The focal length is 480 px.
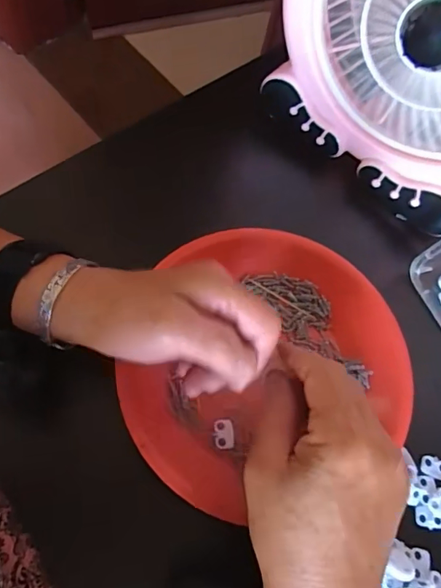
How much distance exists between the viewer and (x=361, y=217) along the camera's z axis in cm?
44.5

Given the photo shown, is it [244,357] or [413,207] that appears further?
[413,207]

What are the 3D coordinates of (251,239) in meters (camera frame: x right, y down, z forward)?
(0.022, -0.041, 0.362)

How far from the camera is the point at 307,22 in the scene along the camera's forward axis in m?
0.363

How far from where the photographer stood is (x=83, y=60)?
1.424 meters

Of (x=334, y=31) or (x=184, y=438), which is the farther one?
(x=334, y=31)

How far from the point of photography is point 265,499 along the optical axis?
9.15 inches

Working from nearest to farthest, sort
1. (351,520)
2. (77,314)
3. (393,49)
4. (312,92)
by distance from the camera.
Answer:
1. (351,520)
2. (77,314)
3. (393,49)
4. (312,92)

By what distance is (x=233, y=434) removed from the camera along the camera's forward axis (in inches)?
12.94

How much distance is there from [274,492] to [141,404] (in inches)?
4.38

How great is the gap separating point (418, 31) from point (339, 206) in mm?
175

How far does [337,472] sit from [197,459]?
0.115m

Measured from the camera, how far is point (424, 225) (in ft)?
1.325

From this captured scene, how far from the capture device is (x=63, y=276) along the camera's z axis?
26.3 centimetres

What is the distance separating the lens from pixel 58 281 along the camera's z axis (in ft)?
0.856

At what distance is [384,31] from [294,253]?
0.163 meters

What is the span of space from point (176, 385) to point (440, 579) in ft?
0.666

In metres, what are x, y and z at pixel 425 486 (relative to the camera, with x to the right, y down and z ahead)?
(0.138, 0.129, 0.341)

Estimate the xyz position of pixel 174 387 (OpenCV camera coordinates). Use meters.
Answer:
(-0.032, 0.064, 0.333)

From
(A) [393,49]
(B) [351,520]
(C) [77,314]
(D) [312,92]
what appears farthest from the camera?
(D) [312,92]

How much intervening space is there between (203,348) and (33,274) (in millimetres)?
106

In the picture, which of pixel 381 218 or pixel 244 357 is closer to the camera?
pixel 244 357

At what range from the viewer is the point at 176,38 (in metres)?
1.529
